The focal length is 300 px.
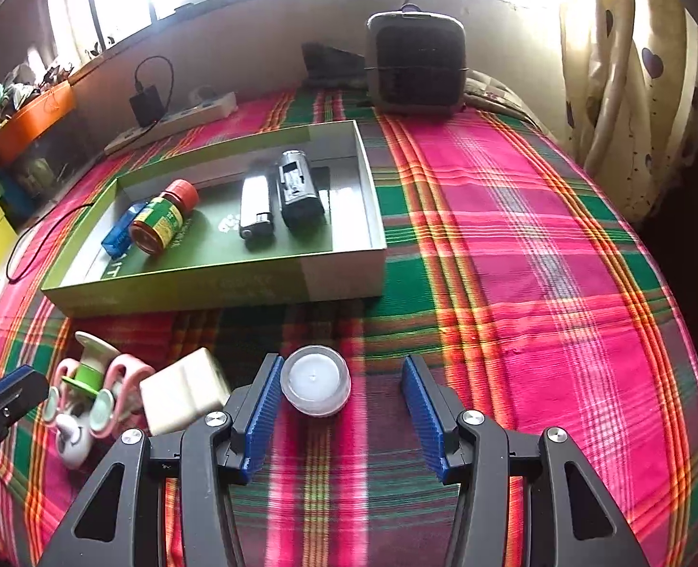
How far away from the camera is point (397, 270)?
16.2 centimetres

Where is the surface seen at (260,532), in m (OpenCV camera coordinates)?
(-0.035, 0.101, 0.084)

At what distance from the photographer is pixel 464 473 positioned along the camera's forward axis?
0.062 meters

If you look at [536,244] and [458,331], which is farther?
[536,244]

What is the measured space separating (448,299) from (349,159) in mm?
150

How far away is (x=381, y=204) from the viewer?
200 mm

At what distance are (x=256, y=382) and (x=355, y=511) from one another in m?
0.065

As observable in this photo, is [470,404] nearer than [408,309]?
Yes

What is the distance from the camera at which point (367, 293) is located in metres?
0.150

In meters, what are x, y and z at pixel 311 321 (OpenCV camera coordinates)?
(-0.019, 0.019, 0.146)

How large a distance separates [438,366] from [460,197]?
0.438 feet

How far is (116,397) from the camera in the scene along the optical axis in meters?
0.102

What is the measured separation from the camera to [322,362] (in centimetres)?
11.3

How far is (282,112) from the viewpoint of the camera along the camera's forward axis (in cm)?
34.8

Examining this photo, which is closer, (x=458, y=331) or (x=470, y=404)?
(x=470, y=404)

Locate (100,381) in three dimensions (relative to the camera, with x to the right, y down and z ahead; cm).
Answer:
(-13.3, 5.2, 11.0)

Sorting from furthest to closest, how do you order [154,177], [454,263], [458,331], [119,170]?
[119,170] → [154,177] → [454,263] → [458,331]

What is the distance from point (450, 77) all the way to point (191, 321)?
0.346m

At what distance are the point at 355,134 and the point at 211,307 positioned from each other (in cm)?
16.4

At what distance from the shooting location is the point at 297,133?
21.6 cm

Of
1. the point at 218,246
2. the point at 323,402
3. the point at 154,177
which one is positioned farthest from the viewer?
the point at 154,177

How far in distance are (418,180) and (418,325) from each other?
12.7 cm

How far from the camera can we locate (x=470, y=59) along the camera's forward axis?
0.382m
